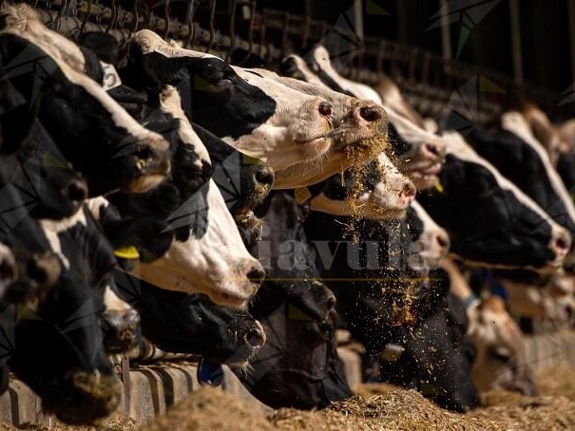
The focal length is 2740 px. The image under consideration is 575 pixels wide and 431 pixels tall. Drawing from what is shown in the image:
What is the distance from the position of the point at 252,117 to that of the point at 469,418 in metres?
2.11

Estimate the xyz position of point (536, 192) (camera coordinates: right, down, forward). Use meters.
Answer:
(1.34, -0.13, 14.70)

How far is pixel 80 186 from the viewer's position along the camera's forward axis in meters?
7.02

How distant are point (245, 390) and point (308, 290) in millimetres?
1219

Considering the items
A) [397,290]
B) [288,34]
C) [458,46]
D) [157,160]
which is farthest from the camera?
[458,46]

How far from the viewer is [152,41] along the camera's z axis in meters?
9.08

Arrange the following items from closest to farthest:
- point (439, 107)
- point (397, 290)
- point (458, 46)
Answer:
1. point (397, 290)
2. point (439, 107)
3. point (458, 46)

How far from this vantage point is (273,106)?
9.36m

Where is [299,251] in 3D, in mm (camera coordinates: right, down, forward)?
(49, 141, 10806)

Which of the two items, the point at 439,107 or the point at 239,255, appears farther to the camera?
the point at 439,107

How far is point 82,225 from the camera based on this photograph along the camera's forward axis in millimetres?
7162

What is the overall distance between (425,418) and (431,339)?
1.53 m

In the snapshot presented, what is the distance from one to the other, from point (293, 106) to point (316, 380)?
1759mm

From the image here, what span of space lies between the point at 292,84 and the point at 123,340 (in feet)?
8.77

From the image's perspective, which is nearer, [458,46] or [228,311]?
[228,311]

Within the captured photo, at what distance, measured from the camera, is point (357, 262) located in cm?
1124

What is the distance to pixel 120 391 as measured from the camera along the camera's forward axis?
706cm

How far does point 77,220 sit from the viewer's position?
714 cm

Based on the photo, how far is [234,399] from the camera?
26.1 ft

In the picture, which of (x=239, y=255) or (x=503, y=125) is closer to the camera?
(x=239, y=255)

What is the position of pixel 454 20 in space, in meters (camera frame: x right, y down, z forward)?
(1.28, -1.50, 20.94)

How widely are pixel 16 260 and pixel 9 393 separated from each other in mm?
2426

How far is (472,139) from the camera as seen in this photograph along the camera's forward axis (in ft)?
48.3
